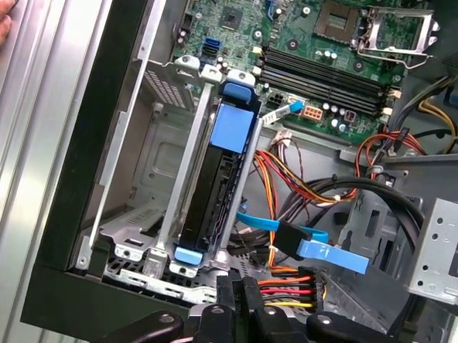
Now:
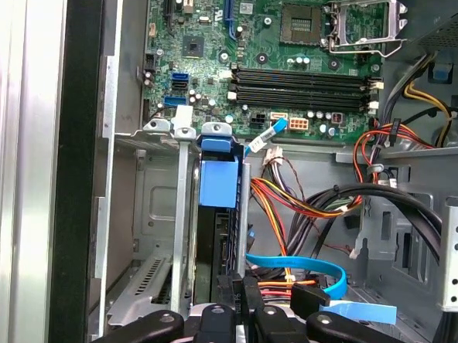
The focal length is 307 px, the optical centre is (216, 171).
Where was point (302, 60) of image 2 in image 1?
[330, 55]
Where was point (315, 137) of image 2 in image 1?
[325, 130]
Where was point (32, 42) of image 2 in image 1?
out of view
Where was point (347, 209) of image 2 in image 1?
[340, 199]
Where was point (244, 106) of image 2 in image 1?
[266, 85]
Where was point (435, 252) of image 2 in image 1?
[413, 244]
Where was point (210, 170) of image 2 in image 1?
[226, 113]
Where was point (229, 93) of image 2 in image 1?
[255, 68]
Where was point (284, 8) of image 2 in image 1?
[324, 3]
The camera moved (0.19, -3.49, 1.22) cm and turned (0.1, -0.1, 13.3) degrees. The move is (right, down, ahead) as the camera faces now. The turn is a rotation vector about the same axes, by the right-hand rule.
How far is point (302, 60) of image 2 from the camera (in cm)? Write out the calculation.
In image 1: (330, 55)
Lens distortion: small
With the camera's turn undone = (330, 55) rotated by (-0.1, 0.1, -13.3) degrees = (301, 32)
Disparity in y = 32 - 60 = -28 px
Pixels from centre = 32 - 171 = -139 px
Depth = (focal length × move down - pixels from centre × move ahead) / disparity = (307 × (-3.49) - (-139) × 1.22) / (-28) = (-1071.43 - (-169.58)) / (-28) = -901.85 / (-28) = 32.2 cm
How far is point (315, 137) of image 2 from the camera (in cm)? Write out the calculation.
In image 1: (325, 130)
Lens distortion: small
With the camera's turn undone = (325, 130) rotated by (-0.1, 0.1, -13.3) degrees = (313, 106)
Disparity in y = 106 - 137 = -31 px
Pixels from centre = 106 - 171 = -65 px
Depth = (focal length × move down - pixels from centre × move ahead) / disparity = (307 × (-3.49) - (-65) × 1.22) / (-31) = (-1071.43 - (-79.3)) / (-31) = -992.13 / (-31) = 32.0 cm
